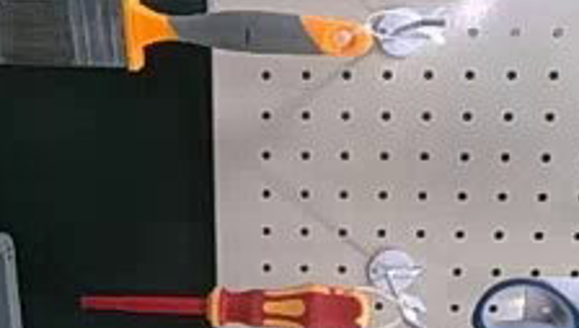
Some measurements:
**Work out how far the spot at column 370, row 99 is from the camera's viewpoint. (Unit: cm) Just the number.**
41.1

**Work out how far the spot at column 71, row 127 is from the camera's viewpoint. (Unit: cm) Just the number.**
44.7

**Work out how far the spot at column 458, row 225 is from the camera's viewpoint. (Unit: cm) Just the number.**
41.9

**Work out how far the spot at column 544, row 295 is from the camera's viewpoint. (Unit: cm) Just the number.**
33.9

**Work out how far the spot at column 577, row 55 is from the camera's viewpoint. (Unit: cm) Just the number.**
40.0

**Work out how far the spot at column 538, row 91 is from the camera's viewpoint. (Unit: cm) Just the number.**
40.4

